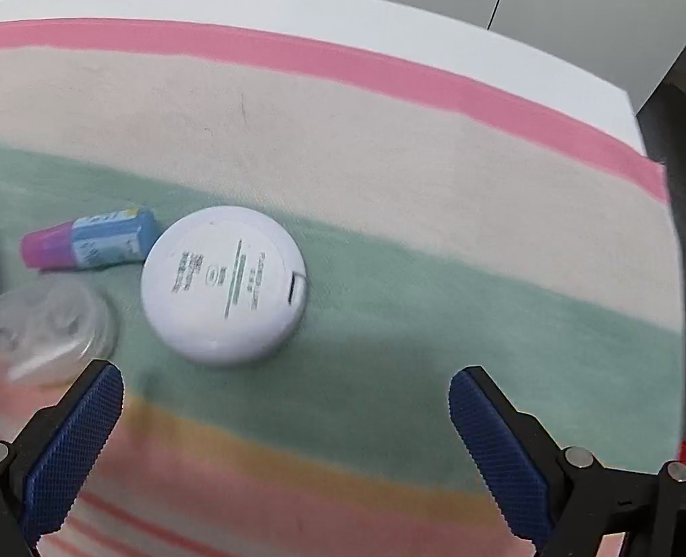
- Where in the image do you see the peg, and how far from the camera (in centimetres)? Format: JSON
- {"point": null, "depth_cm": null}
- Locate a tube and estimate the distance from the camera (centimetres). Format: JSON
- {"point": [90, 247], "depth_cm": 13}
